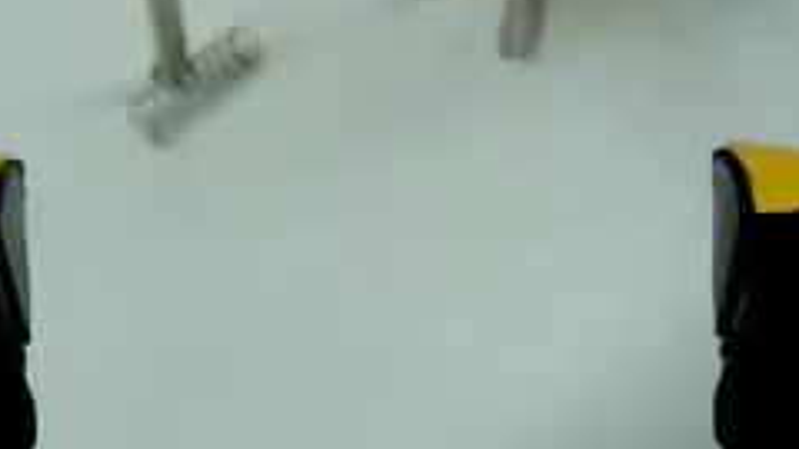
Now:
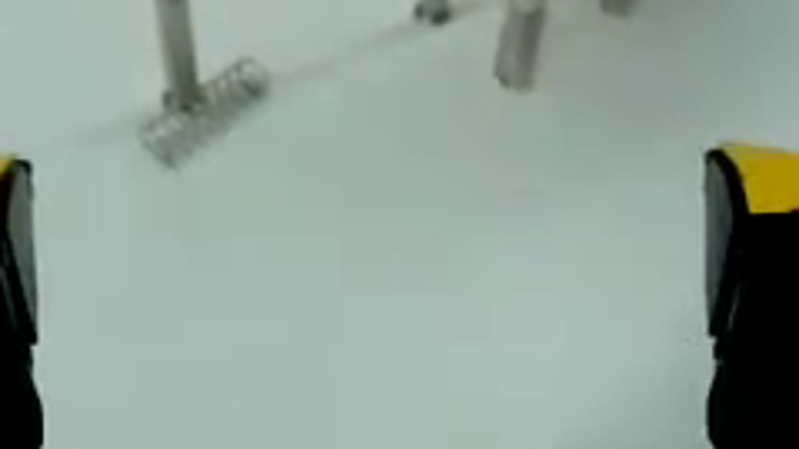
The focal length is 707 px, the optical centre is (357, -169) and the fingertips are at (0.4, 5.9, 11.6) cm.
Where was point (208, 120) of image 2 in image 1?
[199, 94]
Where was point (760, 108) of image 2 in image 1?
[770, 83]
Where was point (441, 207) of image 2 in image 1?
[442, 184]
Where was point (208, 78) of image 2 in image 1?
[198, 49]
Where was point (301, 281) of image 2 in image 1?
[297, 261]
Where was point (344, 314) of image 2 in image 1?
[342, 297]
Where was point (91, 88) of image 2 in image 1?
[78, 60]
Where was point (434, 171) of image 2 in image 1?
[435, 146]
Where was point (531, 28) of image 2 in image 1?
out of view
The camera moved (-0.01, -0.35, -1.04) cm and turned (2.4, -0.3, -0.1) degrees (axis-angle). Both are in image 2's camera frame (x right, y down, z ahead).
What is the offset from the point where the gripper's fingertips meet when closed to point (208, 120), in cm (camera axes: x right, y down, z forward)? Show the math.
Same point in image 1: (199, 94)
Lens distortion: too large to triangulate
Estimated depth ≈ 23.7 cm
Right of the camera ≈ -5.4 cm
Down from the camera ≈ 10.5 cm
Offset = (right, down, depth) - fingertips = (-5.4, 10.5, 23.7) - (0.4, 5.9, 11.6) = (-5.8, 4.6, 12.1) cm
Would closing now pinch that exact spot? no
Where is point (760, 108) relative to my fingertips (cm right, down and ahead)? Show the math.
Same point in image 1: (770, 83)
Lens distortion: too large to triangulate
Estimated depth ≈ 24.6 cm
Right of the camera ≈ 17.0 cm
Down from the camera ≈ 11.6 cm
Offset = (right, down, depth) - fingertips = (17.0, 11.6, 24.6) - (0.4, 5.9, 11.6) = (16.6, 5.7, 13.0) cm
Would closing now pinch that exact spot? no
